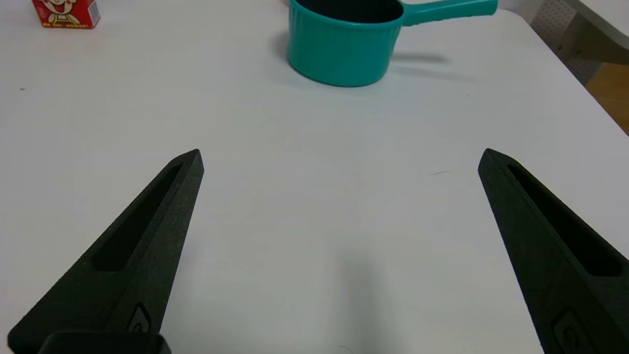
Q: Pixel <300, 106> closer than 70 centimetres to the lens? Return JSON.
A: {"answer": true}
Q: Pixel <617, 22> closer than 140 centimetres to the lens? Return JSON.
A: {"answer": true}
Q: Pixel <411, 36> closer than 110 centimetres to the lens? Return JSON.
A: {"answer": true}
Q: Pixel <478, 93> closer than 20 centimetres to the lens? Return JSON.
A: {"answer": false}
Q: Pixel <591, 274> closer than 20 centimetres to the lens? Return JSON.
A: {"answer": true}
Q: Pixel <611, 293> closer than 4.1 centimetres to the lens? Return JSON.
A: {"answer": false}
